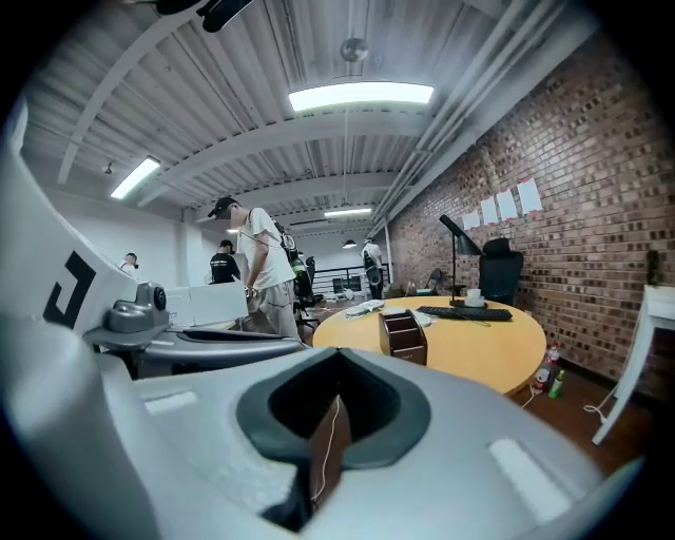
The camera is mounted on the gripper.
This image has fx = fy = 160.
### Pixel (196, 211) closer than 4.6 ft to the lens? (Y/N)
N

### Pixel (426, 173) closer than 16 ft to the lens? (Y/N)
Y

### Pixel (317, 252) closer than 8 ft to the lens? (Y/N)
N

### Pixel (332, 333) closer than 5 ft to the lens? (Y/N)
Y

### Pixel (436, 176) closer than 19 ft to the lens? (Y/N)
Y

### Pixel (272, 126) closer than 9 ft to the lens? (Y/N)
Y

### How far back from the lens is pixel (206, 219) (feet)?
10.9 ft

### Kindly provide the distance between pixel (206, 219) and pixel (332, 333). (in feet)
15.1 ft

